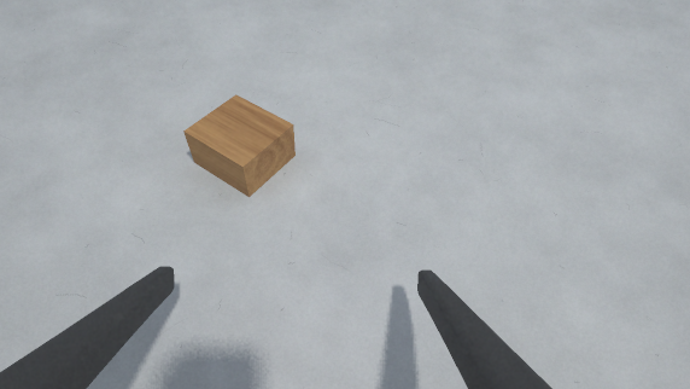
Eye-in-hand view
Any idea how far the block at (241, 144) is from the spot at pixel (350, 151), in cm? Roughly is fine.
6 centimetres
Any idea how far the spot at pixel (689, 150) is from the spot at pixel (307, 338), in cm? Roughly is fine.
24 centimetres
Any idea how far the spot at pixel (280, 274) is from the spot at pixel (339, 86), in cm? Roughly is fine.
14 centimetres
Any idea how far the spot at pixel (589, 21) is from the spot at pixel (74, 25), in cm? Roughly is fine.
39 centimetres
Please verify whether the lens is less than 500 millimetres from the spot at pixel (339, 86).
Yes
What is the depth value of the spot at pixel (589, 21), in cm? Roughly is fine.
33 centimetres
